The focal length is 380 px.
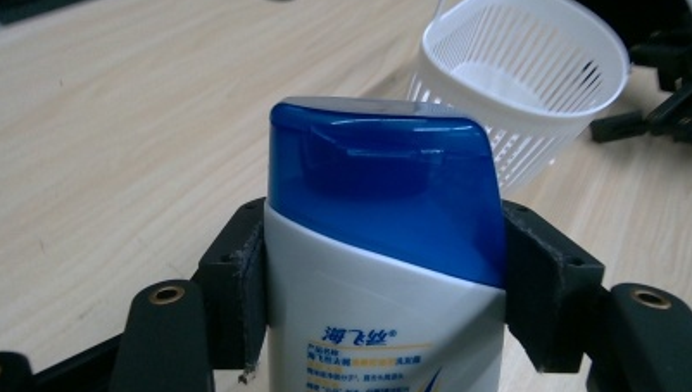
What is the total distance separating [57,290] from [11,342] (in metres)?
0.03

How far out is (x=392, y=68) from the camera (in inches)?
14.30

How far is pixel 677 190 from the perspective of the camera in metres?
0.33

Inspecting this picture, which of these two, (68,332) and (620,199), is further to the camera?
(620,199)

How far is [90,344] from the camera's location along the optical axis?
191mm

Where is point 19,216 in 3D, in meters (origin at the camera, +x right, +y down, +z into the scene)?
(-0.194, 0.012, 0.223)

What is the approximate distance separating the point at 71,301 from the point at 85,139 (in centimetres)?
11.8

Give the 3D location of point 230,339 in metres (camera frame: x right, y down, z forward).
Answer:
(-0.022, 0.027, 0.071)

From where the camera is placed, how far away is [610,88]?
0.24m

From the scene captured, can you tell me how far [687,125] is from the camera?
30.2cm

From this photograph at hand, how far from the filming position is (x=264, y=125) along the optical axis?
295 mm

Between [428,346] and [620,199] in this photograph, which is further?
[620,199]

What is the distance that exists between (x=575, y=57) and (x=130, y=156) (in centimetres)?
33.3

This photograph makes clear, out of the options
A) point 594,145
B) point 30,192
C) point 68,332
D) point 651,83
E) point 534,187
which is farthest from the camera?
point 651,83

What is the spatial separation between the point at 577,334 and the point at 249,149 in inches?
9.69

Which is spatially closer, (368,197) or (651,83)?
(368,197)

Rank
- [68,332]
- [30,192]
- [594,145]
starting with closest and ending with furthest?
[68,332] → [30,192] → [594,145]

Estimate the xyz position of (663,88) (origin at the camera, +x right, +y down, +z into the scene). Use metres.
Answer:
(0.307, -0.103, 0.357)

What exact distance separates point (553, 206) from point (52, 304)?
0.34 metres

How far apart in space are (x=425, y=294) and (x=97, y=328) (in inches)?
7.78

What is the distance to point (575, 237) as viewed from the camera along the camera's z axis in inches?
11.11

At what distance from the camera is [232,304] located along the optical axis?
0.07 m

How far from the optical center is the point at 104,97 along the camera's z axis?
0.934 feet
